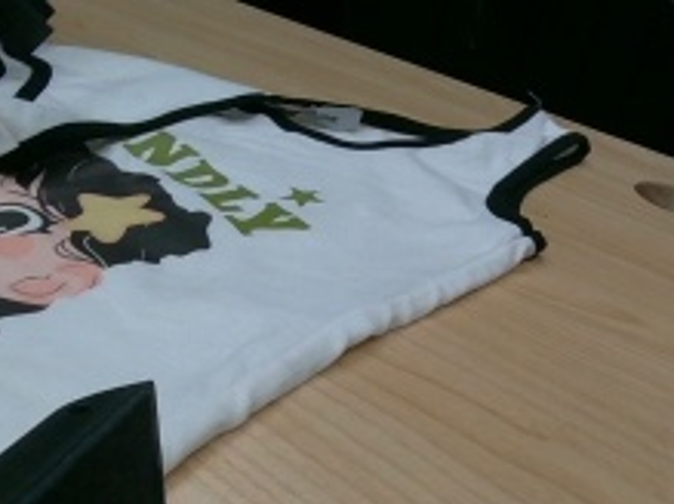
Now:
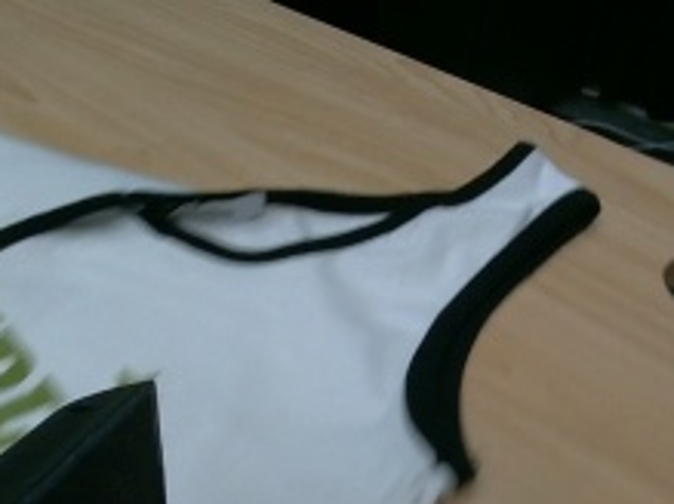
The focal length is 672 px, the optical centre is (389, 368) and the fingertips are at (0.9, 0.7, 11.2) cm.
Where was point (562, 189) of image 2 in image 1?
[563, 132]
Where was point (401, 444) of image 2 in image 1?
[496, 227]
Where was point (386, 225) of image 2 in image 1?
[447, 139]
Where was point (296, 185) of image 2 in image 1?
[381, 109]
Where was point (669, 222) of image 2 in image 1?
[633, 167]
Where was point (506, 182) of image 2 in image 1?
[524, 126]
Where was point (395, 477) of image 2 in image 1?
[498, 239]
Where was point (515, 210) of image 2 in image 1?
[534, 138]
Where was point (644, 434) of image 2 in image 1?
[642, 251]
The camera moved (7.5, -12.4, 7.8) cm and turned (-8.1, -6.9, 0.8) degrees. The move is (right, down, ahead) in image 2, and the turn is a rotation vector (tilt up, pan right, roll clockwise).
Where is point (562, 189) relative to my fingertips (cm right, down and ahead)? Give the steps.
Same point in image 1: (563, 132)
Lens distortion: small
With the camera's turn undone = (563, 132) rotated by (8.1, 6.9, -0.8) degrees = (663, 3)
Disparity in y = 3 - 189 = -186 px
Pixels from centre = 3 - 368 = -365 px
Depth = (focal length · move down - pixels from centre · move ahead) / disparity = (672 · (-12.4) - (-365) · 7.8) / (-186) = (-8332.8 - (-2847)) / (-186) = -5485.8 / (-186) = 29.5 cm
Right of the camera = (x - centre x) · depth / focal length = (562 - 389) · 29.5 / 672 = 7.6 cm
Down from the camera = (y - centre y) · depth / focal length = (189 - 368) · 29.5 / 672 = -7.9 cm
From the fingertips = (right, down, depth) - fingertips = (7.6, -7.9, 29.5) - (0.9, 0.7, 11.2) = (6.7, -8.6, 18.3) cm
Would the fingertips close on that exact spot? no
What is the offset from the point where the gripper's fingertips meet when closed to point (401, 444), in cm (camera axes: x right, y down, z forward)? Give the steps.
Same point in image 1: (496, 227)
Lens distortion: small
With the camera's turn undone = (496, 227) rotated by (8.1, 6.9, -0.8) degrees = (585, 116)
Disparity in y = 116 - 444 = -328 px
Pixels from centre = 116 - 368 = -252 px
Depth = (focal length · move down - pixels from centre · move ahead) / disparity = (672 · (-12.4) - (-252) · 7.8) / (-328) = (-8332.8 - (-1965.6)) / (-328) = -6367.2 / (-328) = 19.4 cm
Right of the camera = (x - centre x) · depth / focal length = (401 - 389) · 19.4 / 672 = 0.3 cm
Down from the camera = (y - centre y) · depth / focal length = (444 - 368) · 19.4 / 672 = 2.2 cm
From the fingertips = (right, down, depth) - fingertips = (0.3, 2.2, 19.4) - (0.9, 0.7, 11.2) = (-0.6, 1.5, 8.2) cm
Would the fingertips close on that exact spot? no
